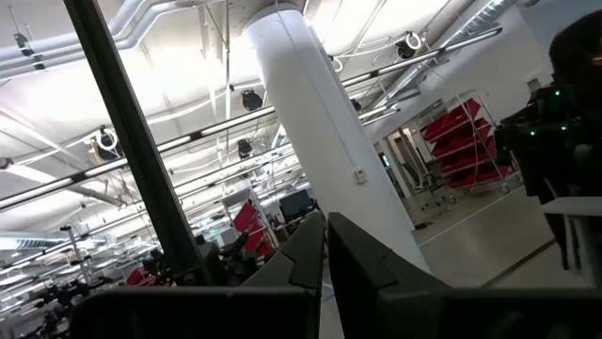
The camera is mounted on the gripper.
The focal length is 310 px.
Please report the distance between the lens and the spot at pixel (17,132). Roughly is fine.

The spot at pixel (17,132) sits about 297 centimetres away.

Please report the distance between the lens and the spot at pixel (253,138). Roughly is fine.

The spot at pixel (253,138) sits about 479 centimetres away.

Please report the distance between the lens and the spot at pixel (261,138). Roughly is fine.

The spot at pixel (261,138) sits about 481 centimetres away.

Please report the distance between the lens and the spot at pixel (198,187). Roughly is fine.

The spot at pixel (198,187) sits about 468 centimetres away.

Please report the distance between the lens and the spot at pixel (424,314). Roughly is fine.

The spot at pixel (424,314) sits about 4 centimetres away.

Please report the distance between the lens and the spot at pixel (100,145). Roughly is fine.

The spot at pixel (100,145) sits about 359 centimetres away.

